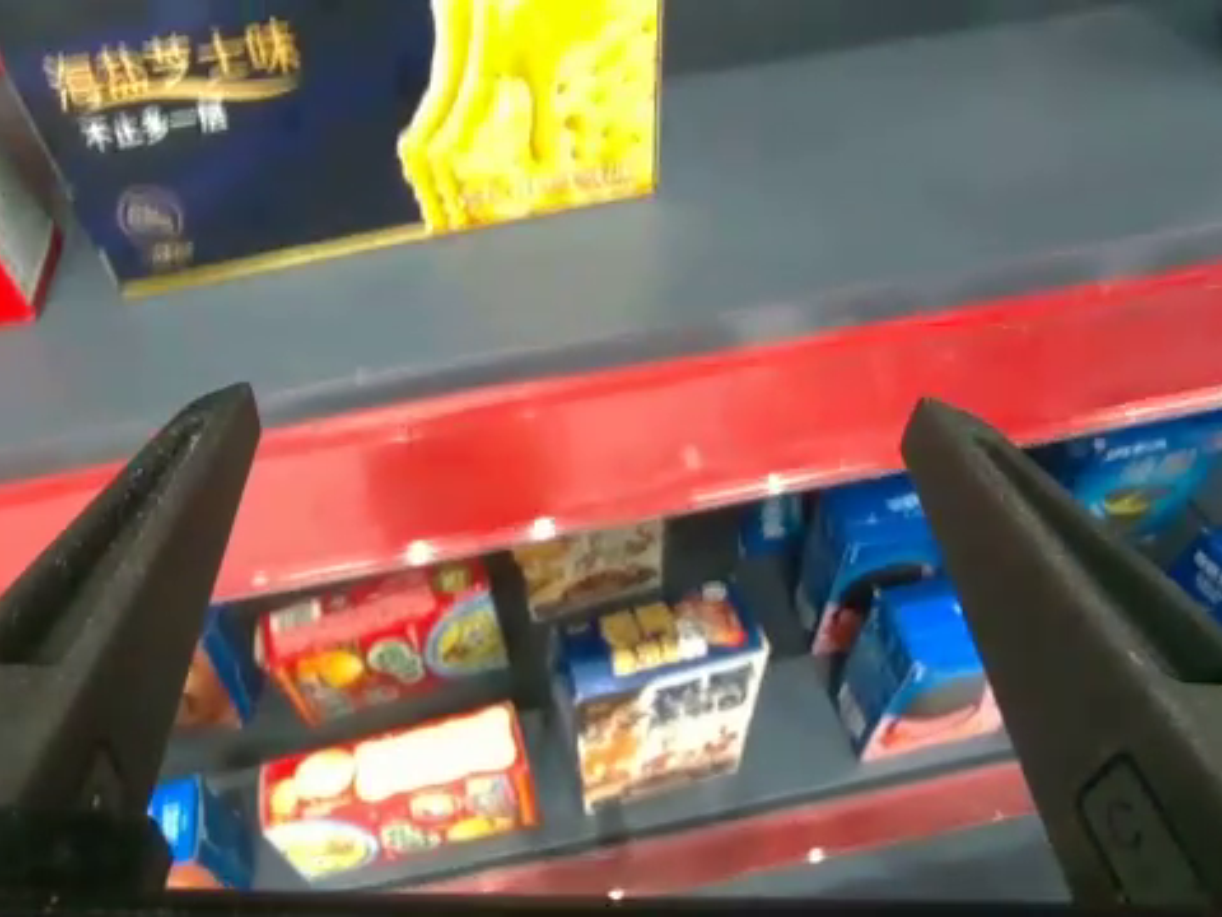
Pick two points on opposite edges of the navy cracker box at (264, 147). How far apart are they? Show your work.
True span ≈ 16.1 cm
Edges: (49, 147), (655, 147)
Span in pixels = 655 - 49 = 606 px
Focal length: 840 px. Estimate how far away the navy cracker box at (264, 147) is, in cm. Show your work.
Depth = focal length × true span / span in pixels = 840 × 16.1 / 606 = 22.3 cm
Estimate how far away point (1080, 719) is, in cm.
8.2
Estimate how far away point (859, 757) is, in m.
0.518
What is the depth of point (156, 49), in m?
0.196
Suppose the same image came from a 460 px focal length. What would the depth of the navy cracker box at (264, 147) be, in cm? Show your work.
Depth = focal length × true span / span in pixels = 460 × 16.1 / 606 = 12.2 cm
